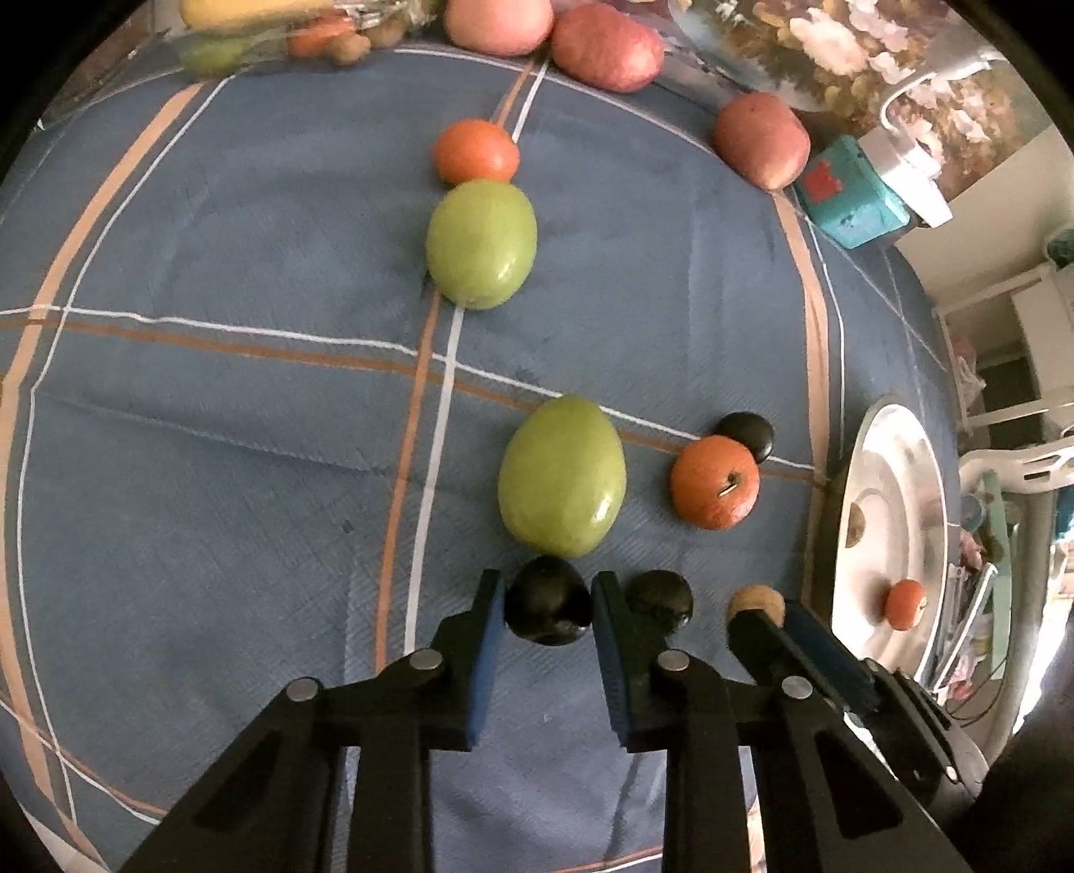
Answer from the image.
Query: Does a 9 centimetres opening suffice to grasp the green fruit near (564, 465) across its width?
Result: Yep
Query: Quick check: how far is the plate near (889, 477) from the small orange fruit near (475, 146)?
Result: 35 centimetres
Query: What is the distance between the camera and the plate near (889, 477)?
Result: 24 centimetres
